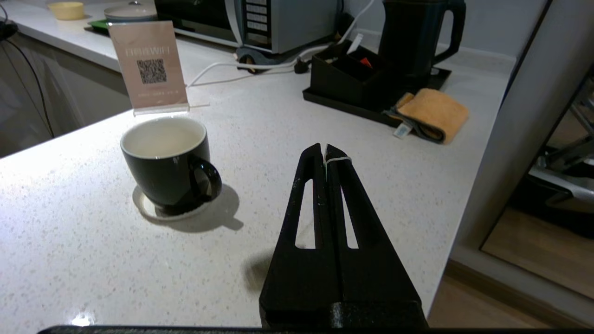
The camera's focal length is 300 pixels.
Suppose someone mistakenly exchanged the positions of the black kettle and the black cup. Would the black cup end up on the left or right of the black kettle from this camera's view?
=> right
Would cropping away the left half of this picture keep the black cup in view?
=> no
If the robot collected items in top-down order as shown in the photo, which of the black cup or the black kettle would be collected earlier?
=> the black kettle
If this photo were printed and then turned round through a half circle, which side would the black kettle be on, left or right?
=> left
If the arm reached for the image centre instead of the small white saucer located at column 143, row 210, which way would it need to shift to reach the small white saucer located at column 143, row 210, left or right?
=> left
